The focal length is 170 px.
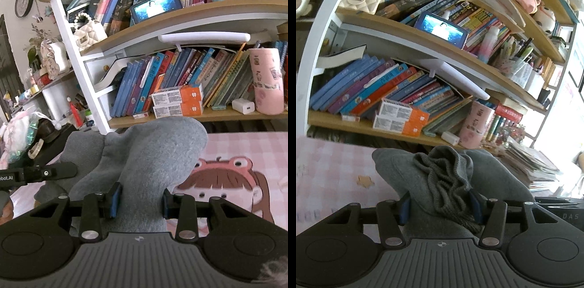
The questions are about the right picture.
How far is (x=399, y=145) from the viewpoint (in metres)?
0.502

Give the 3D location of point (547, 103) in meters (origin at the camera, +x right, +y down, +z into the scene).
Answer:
(0.509, -0.204, 0.658)

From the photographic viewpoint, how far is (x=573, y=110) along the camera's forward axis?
54.57 inches

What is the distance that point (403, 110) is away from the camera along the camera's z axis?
1.436 ft

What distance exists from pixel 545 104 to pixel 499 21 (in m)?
0.438

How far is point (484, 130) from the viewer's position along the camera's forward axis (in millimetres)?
559

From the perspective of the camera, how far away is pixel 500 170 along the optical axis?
18.9 cm

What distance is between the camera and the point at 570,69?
1043 mm

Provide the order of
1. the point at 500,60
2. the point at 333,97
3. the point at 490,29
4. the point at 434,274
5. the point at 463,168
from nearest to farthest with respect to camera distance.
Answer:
the point at 434,274
the point at 463,168
the point at 333,97
the point at 490,29
the point at 500,60

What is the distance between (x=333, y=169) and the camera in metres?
0.275

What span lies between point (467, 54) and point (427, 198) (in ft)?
1.398

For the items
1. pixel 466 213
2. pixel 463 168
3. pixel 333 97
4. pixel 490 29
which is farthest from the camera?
pixel 490 29

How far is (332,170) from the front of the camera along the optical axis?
270mm

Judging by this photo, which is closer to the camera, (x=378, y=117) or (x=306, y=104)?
(x=306, y=104)

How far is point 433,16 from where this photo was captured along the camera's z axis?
1.178ft

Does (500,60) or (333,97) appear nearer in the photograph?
(333,97)

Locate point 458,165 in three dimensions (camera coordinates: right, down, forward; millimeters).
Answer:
(16, 18, 141)

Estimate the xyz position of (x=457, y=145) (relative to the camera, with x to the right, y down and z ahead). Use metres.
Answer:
(0.061, 0.003, 0.573)

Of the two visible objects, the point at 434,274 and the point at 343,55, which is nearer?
the point at 434,274

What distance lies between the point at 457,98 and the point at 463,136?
0.133m

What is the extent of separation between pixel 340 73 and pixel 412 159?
1.279 feet

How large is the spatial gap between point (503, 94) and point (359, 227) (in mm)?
700

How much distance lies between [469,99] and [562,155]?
1.955 meters
